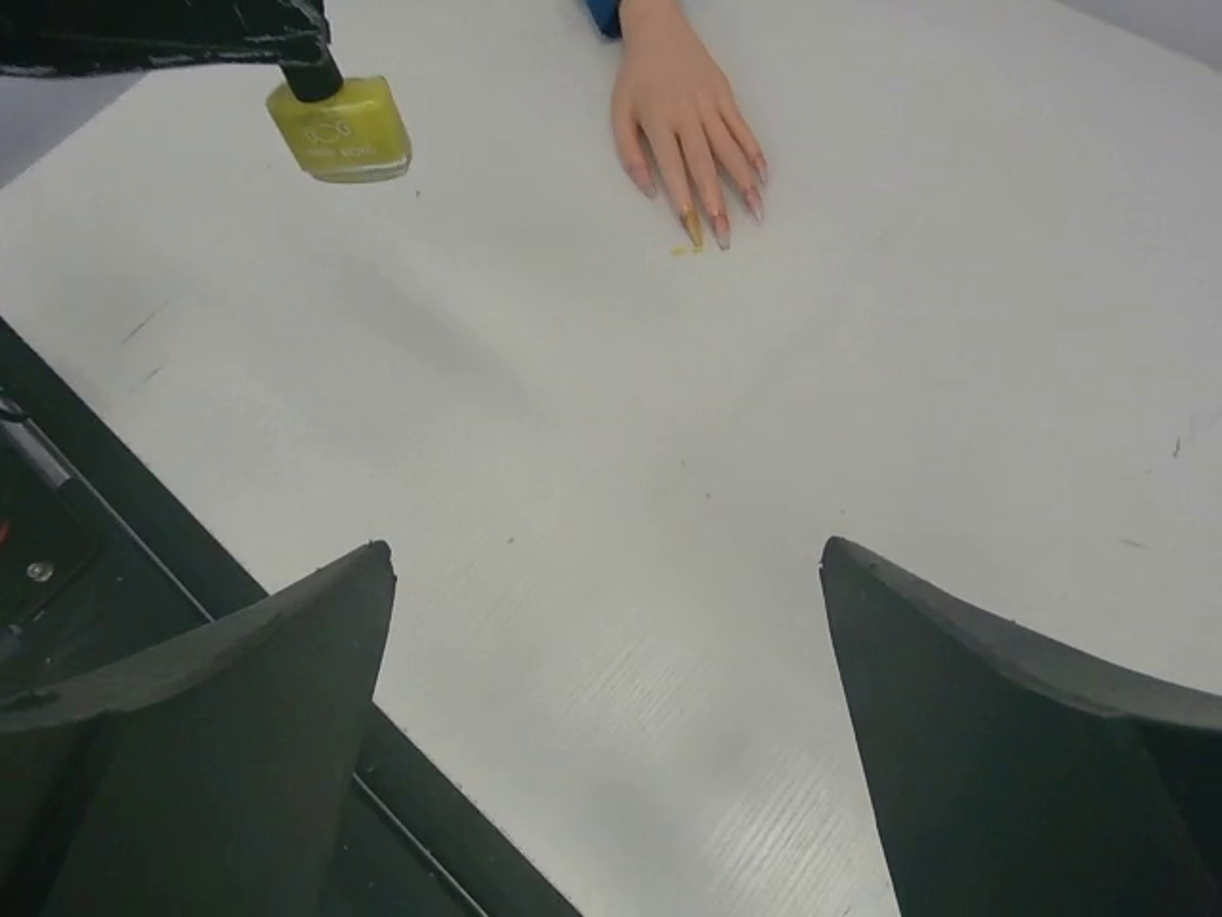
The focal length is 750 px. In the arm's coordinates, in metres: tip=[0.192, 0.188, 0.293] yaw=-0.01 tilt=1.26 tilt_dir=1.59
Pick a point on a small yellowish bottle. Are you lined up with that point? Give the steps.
Small yellowish bottle: at (340, 125)
Where the gripper would land if lowered vertically: (659, 689)
Gap right in the image ≈ -0.092 m
Gap up in the image ≈ 0.156 m
Image right, in the arm's axes = (cos(yaw), sin(yaw)) = (cos(-0.01), sin(-0.01)) = (1.000, -0.010)
Image up, in the arm's axes = (-sin(yaw), cos(yaw)) = (0.010, 1.000)
Move = gap right × image right + gap up × image up = -0.092 × (1.000, -0.010) + 0.156 × (0.010, 1.000) = (-0.090, 0.157) m
Target = tip + move = (0.192, 0.188) + (-0.090, 0.157) = (0.102, 0.345) m
Length of the move = √((-0.090)² + 0.157²) = 0.181 m
Lined up (within 0.02 m)? 0.181 ≥ 0.02, so no
